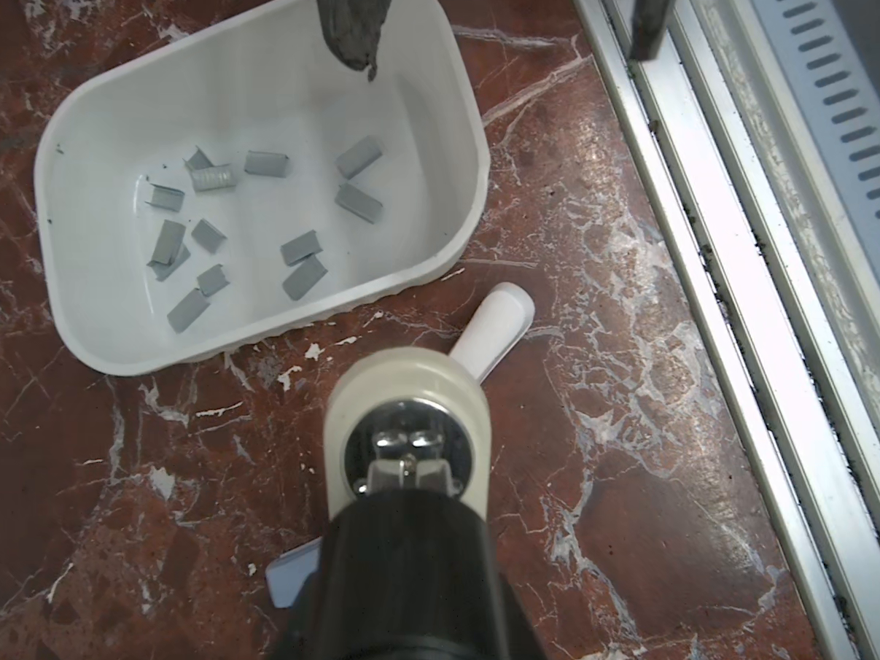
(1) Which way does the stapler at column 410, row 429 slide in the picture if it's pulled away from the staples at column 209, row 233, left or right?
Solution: right
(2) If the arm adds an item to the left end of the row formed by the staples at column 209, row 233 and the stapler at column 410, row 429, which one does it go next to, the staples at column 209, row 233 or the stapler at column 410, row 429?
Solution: the staples
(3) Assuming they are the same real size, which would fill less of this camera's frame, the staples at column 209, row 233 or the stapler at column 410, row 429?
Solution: the staples
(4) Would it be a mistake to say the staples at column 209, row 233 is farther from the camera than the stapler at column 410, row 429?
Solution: no
